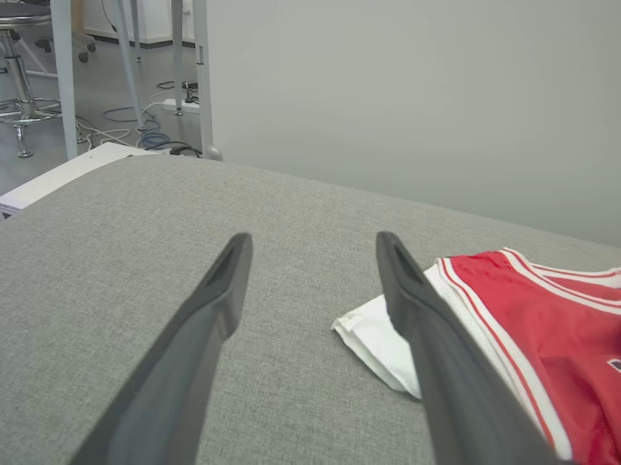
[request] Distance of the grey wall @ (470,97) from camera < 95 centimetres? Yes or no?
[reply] Yes.
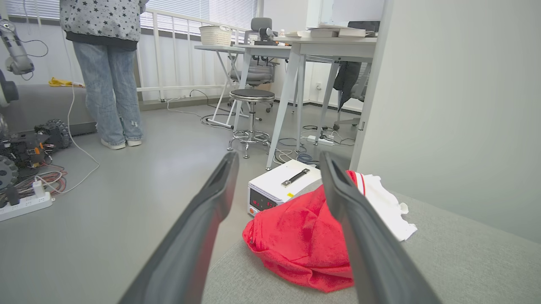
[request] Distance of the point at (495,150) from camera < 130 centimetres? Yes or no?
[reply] Yes.
